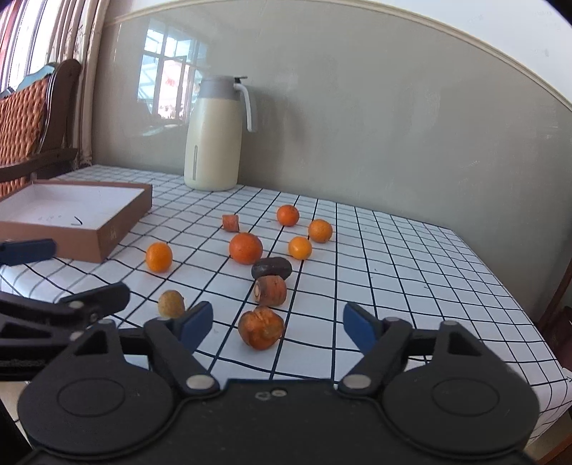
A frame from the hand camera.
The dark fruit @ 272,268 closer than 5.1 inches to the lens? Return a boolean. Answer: false
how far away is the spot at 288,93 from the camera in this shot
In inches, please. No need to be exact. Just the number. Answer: 24
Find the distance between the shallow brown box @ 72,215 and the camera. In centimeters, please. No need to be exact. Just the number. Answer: 38
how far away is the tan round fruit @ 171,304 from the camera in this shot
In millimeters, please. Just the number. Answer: 219
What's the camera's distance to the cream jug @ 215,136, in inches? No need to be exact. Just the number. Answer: 22
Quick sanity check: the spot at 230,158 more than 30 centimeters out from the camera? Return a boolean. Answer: true
